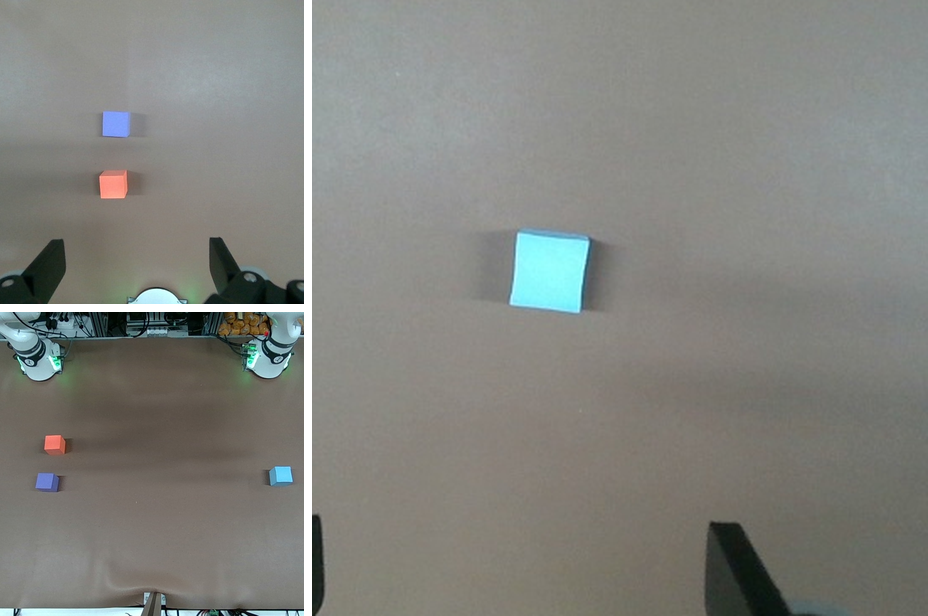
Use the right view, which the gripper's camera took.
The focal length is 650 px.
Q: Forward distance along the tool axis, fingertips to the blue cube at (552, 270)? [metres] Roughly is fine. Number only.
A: 0.39
